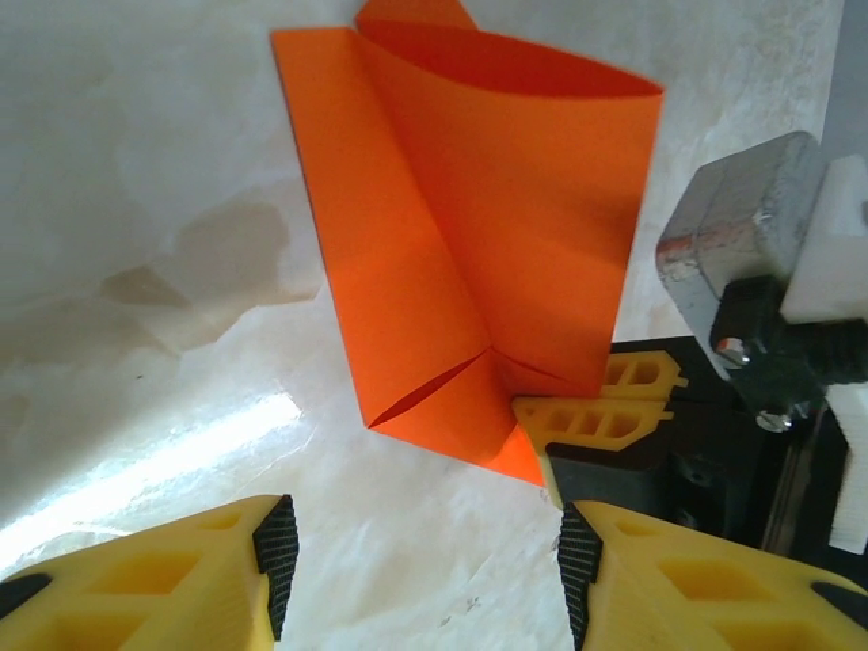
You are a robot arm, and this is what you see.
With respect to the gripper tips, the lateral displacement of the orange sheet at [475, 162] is 10 millimeters right.
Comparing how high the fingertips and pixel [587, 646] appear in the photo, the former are higher.
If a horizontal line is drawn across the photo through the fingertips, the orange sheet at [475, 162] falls above it.
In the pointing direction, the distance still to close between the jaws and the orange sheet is 60 millimeters.
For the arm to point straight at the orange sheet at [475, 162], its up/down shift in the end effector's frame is 53 millimeters up.
